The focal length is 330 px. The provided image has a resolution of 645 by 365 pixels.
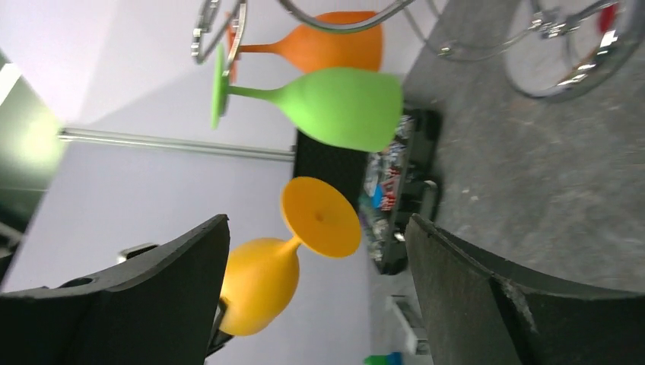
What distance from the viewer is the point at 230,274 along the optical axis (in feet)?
0.981

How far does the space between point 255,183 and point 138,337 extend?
997 mm

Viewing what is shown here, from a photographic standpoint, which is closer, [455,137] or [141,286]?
[141,286]

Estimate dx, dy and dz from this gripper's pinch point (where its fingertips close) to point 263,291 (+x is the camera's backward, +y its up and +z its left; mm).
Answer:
(-143, -79, 49)

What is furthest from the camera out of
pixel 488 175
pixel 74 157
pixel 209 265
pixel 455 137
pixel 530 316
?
pixel 74 157

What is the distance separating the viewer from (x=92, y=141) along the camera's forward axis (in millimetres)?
1007

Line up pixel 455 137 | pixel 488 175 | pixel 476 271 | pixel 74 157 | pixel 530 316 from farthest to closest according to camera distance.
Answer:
pixel 74 157, pixel 455 137, pixel 488 175, pixel 476 271, pixel 530 316

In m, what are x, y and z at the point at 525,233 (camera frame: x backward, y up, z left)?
(-0.360, -0.055, -0.225)

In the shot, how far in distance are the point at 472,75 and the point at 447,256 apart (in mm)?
467

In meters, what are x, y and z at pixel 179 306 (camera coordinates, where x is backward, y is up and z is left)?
(-0.094, -0.035, 0.041)

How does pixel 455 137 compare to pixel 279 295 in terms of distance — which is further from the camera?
pixel 455 137

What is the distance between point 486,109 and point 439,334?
0.416 metres

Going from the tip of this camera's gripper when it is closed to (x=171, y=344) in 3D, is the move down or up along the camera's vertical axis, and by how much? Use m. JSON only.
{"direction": "down", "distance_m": 0.027}

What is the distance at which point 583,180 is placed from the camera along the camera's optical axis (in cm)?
29.6

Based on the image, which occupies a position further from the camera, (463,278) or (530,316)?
(463,278)

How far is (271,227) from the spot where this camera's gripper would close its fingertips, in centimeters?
87.5

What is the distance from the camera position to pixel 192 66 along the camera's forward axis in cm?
78.4

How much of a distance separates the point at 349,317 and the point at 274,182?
18.42 inches

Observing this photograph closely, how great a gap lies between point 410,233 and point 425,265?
0.91 inches

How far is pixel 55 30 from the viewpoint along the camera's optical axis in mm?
702

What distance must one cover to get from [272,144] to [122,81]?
1.442ft

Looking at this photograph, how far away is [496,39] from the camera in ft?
1.440

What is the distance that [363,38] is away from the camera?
378mm

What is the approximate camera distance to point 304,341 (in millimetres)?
881

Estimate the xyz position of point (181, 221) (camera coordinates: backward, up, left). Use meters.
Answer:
(-0.961, -0.112, 0.409)

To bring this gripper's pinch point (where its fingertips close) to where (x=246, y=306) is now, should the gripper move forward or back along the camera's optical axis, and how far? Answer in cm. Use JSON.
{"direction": "forward", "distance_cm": 14.7}

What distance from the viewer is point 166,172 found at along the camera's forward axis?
1015mm
